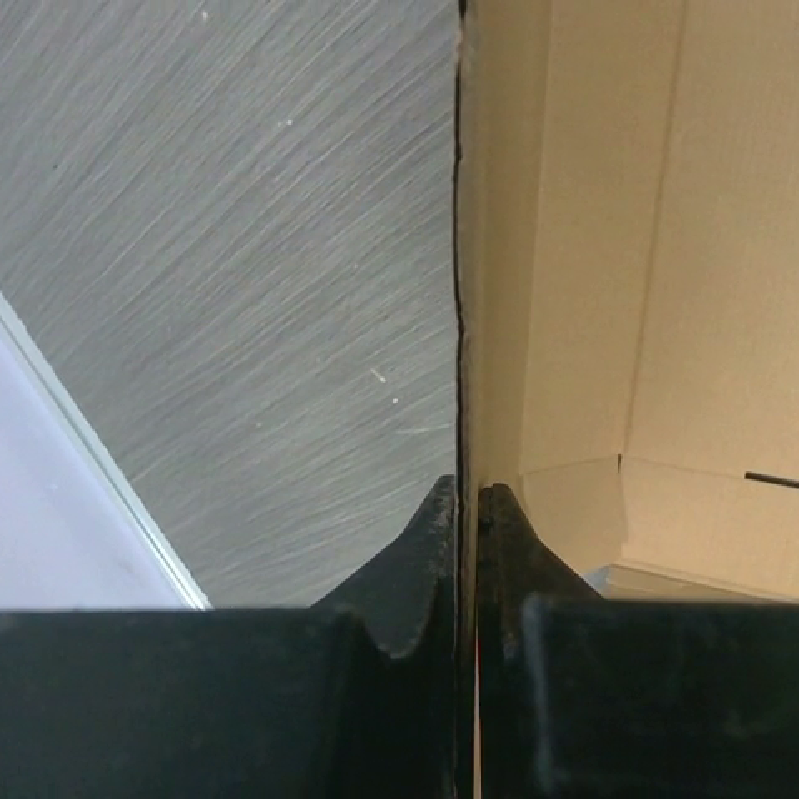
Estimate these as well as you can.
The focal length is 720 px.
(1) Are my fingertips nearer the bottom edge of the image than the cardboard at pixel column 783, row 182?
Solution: Yes.
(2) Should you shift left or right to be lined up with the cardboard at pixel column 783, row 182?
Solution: My answer: right.
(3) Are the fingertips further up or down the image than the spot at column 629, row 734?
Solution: In the image, the fingertips appear further up.
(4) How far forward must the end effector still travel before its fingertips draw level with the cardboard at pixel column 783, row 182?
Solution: About 18.3 centimetres, forward only.
